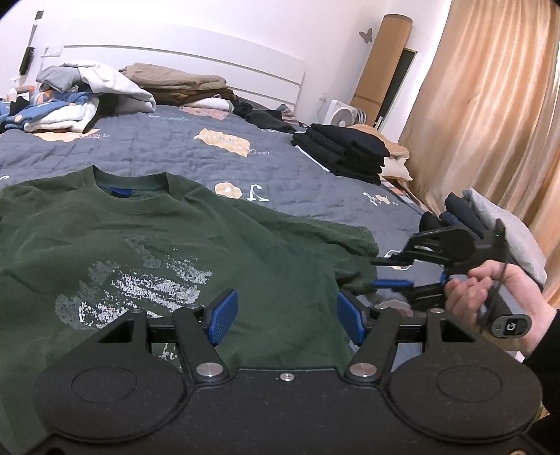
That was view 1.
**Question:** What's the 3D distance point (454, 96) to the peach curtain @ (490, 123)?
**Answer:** 0.33 m

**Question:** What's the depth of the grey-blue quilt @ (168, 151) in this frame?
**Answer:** 0.60 m

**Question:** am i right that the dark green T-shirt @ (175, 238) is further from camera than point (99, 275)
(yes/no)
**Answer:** Yes

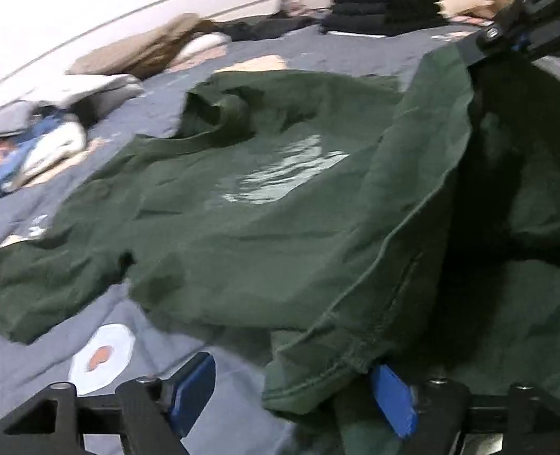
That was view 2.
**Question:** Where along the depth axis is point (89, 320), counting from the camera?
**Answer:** 0.32 m

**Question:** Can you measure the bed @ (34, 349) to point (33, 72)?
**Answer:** 1.63 m

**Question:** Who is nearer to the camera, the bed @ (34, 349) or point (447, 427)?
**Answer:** Point (447, 427)

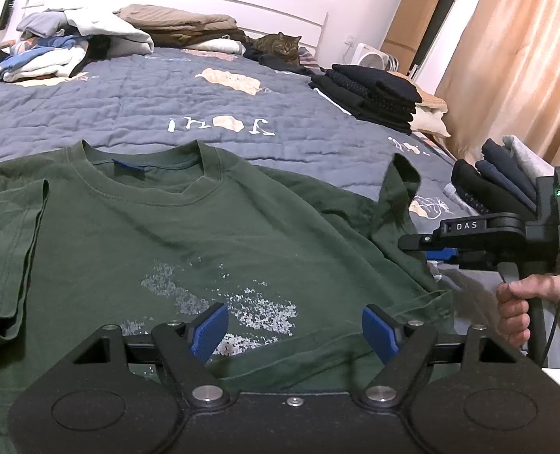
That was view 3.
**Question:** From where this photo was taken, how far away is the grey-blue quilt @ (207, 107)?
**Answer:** 0.55 m

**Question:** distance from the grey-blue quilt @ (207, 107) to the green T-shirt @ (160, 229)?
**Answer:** 0.39 m

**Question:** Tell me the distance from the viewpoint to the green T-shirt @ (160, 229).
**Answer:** 0.24 m

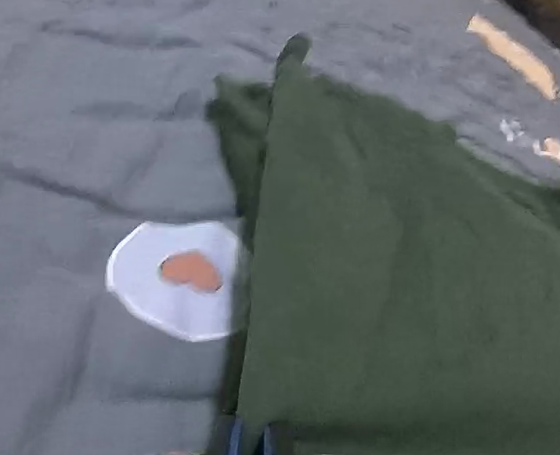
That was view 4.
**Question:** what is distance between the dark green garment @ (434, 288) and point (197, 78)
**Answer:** 0.21 m

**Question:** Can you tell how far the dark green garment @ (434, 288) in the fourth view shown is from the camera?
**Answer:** 0.28 m

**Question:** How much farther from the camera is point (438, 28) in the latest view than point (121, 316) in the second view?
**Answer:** 0.49 m

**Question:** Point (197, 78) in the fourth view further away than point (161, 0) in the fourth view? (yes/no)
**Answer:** No

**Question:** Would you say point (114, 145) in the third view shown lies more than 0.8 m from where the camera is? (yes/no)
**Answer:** No

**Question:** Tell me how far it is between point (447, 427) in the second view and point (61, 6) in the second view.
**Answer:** 1.97 m

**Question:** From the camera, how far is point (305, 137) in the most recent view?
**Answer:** 0.32 m

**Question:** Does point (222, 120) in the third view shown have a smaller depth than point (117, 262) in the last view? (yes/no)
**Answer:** No

